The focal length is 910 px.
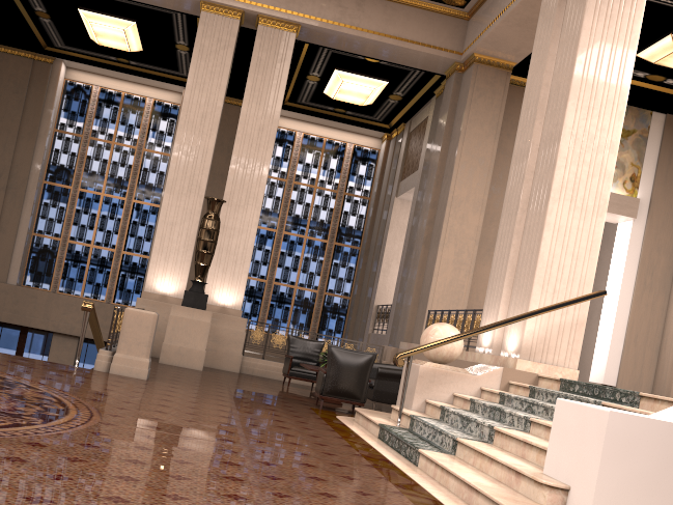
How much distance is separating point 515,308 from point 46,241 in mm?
15494

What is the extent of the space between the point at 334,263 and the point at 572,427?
18.3 meters

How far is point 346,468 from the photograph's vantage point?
662 cm

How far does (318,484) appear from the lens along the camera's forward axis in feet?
18.5

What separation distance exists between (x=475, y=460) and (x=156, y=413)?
2713 mm

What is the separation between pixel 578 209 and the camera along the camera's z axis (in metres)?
10.5

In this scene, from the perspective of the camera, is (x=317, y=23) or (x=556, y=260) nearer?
(x=556, y=260)

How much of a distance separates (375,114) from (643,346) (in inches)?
351

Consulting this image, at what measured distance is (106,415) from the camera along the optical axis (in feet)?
22.8

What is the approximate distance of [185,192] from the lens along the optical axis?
1628 centimetres

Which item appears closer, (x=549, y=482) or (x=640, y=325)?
(x=549, y=482)

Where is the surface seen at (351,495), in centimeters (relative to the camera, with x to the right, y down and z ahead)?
(9, 148, 548)

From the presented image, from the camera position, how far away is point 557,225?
34.2ft

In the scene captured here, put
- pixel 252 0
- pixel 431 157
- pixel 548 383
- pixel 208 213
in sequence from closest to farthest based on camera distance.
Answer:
pixel 548 383 < pixel 208 213 < pixel 252 0 < pixel 431 157

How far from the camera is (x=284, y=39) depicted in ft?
54.8

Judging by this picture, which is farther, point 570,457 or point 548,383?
point 548,383

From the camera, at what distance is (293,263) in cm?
2385

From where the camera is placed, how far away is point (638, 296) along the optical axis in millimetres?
17311

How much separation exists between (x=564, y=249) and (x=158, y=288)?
26.6ft

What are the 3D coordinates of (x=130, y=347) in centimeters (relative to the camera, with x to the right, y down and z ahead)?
(-245, 114, 1079)

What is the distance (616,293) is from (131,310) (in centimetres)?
1021

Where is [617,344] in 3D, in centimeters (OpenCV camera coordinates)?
(532, 175, 1724)

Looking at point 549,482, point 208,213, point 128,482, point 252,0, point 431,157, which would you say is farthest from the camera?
point 431,157
